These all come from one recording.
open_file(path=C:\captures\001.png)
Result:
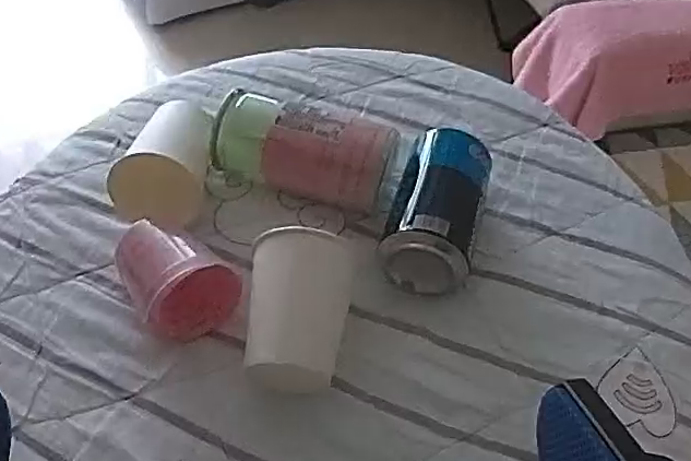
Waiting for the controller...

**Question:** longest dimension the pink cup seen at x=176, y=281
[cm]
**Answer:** 8.6

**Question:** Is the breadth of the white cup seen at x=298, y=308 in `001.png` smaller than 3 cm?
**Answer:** no

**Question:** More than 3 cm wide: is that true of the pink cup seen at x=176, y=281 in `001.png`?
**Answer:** yes

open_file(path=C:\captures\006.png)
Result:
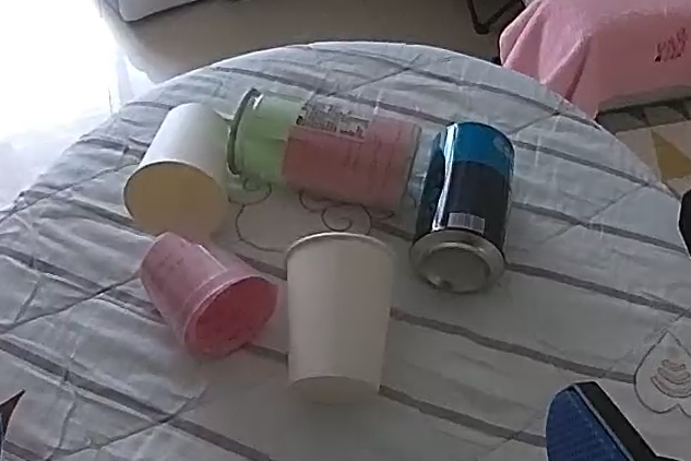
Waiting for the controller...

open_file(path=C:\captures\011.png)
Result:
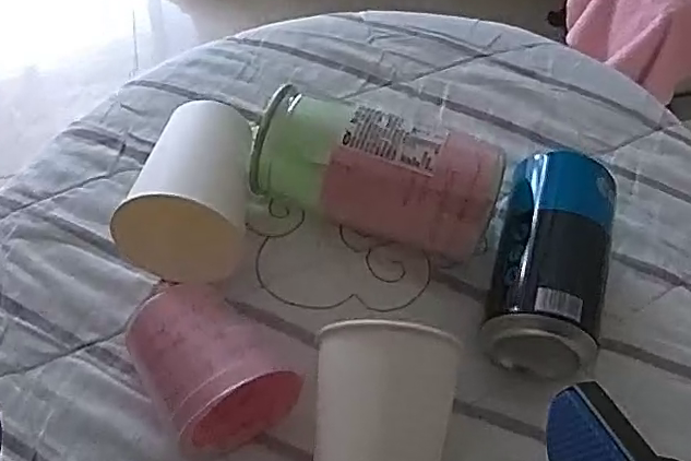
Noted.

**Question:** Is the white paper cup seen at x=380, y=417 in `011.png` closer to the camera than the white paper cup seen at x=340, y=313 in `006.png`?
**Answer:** yes

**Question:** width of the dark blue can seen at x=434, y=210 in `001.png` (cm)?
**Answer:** 5.9

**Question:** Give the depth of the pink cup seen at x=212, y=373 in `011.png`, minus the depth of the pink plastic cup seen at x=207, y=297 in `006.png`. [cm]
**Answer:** -9.4

